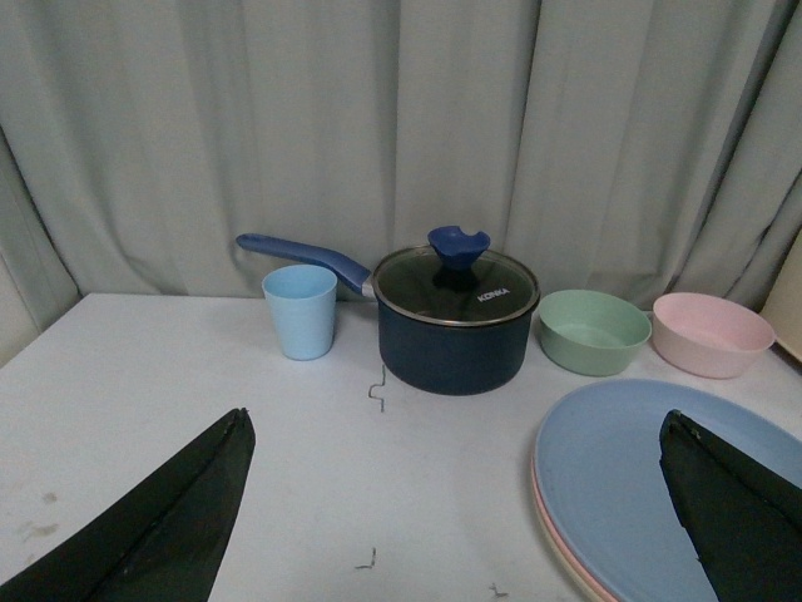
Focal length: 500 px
Your fingertips get to the cream plate seen at [570, 581] if you move the hand 10.6 centimeters right, 25.7 centimeters down and 12.0 centimeters forward.
The gap from the gripper tips to the pink plate seen at [538, 498] is around 30.7 centimeters.
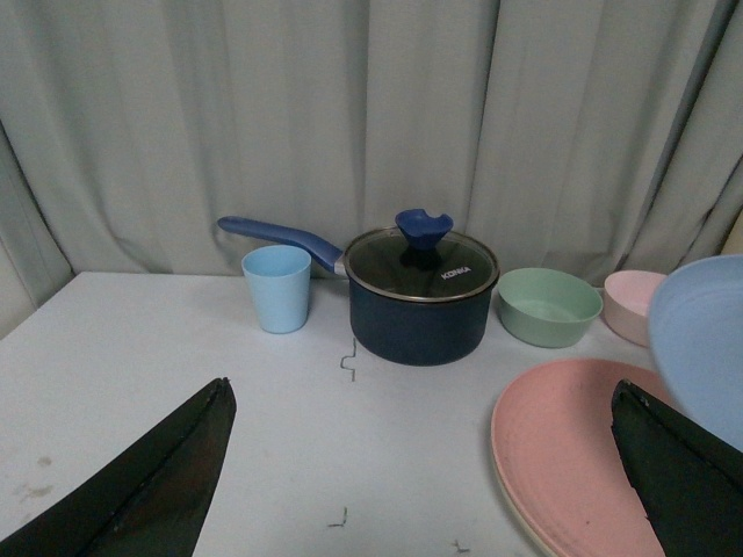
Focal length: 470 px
Your fingertips get to the pink plate seen at [570, 451] if you move the hand 16.3 centimeters right, 25.3 centimeters down and 19.4 centimeters forward.
The gap from the gripper tips to the light blue plate seen at [707, 335] is around 33.7 centimeters.
